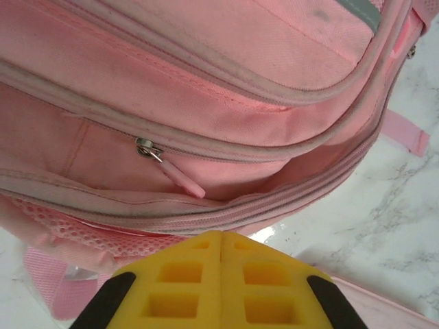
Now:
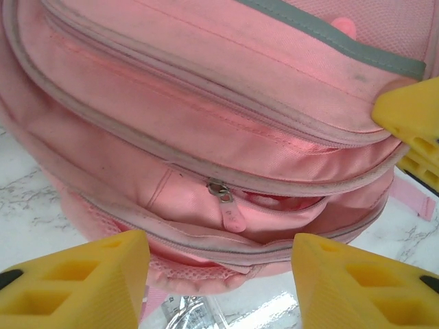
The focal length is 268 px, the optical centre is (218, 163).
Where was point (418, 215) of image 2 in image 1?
[409, 151]
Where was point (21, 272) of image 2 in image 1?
on the gripper
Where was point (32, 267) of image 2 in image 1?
on the gripper
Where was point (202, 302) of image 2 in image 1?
hidden
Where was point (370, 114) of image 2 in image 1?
moved
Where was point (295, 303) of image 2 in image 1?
hidden
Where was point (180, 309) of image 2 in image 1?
hidden
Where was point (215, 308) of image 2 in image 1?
hidden
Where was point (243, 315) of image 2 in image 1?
hidden
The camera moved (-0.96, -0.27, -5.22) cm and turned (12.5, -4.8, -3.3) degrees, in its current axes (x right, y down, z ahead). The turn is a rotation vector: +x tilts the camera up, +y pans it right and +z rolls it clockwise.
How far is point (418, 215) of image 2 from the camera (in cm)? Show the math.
Same point in image 1: (409, 151)
Lens distortion: small
Without the rotation = (409, 151) rotated by (-12.5, 4.8, 3.3) degrees = (448, 224)
Parallax in x = 448 - 418 = 30 px
Pixels from centre = 448 - 218 = 230 px
Depth = (focal length * move right - pixels from centre * move ahead) / parallax = (268 * (-0.96) - 230 * (-5.22)) / 30 = (-257.28 - (-1200.6)) / 30 = 943.32 / 30 = 31.4 cm
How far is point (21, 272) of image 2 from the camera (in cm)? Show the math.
Same point in image 1: it moves with the camera, so can't triangulate
Depth by eye ~ 6.4 cm
